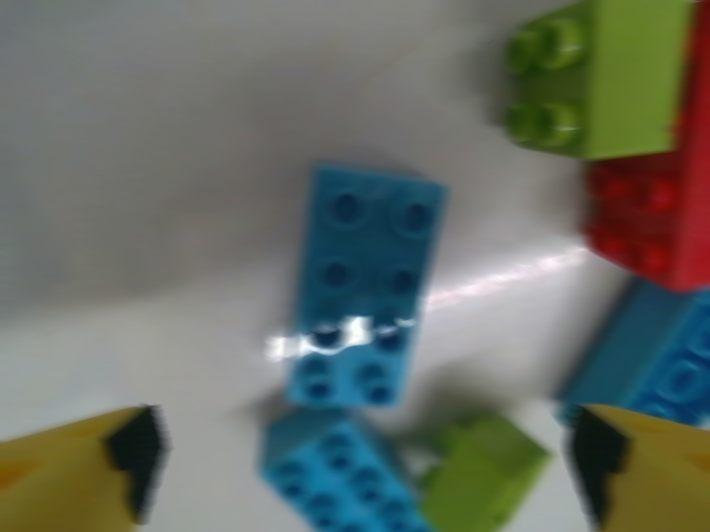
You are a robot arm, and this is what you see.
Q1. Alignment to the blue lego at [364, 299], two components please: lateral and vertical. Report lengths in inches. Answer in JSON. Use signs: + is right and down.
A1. {"right_in": 0.0, "down_in": -0.7}

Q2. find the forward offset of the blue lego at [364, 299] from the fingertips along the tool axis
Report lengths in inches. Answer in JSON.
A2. {"estimate_in": 1.0}

